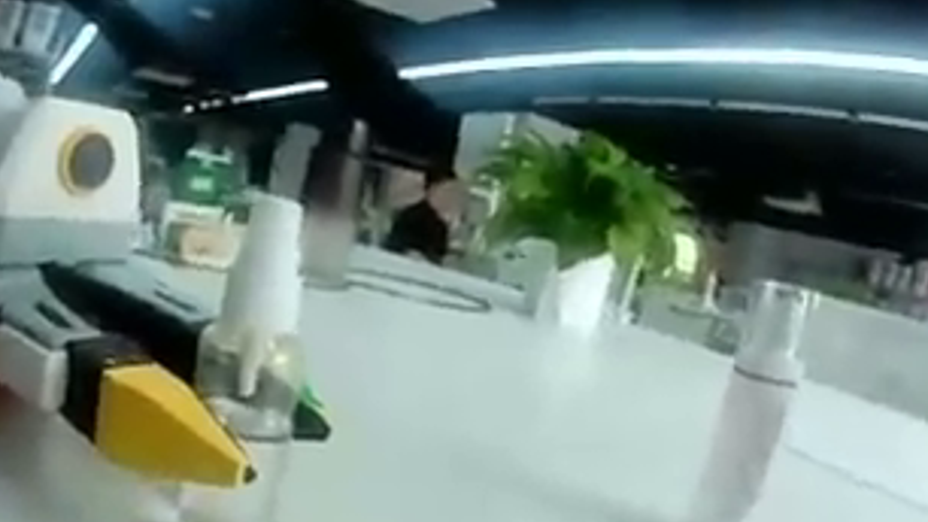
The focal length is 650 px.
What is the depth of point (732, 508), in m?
0.247
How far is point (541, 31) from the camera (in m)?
4.295
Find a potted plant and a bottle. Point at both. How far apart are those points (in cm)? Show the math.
Potted plant: at (608, 213), depth ≈ 92.0 cm
Bottle: at (244, 359), depth ≈ 18.5 cm
Difference across the image ≈ 42.4 cm
Depth difference = 92.0 − 18.5 = 73.5 cm
Straight-line distance = √(difference across the image² + depth difference²) = √(42.4² + 73.5²) = 84.9 cm
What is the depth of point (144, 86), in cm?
562.8
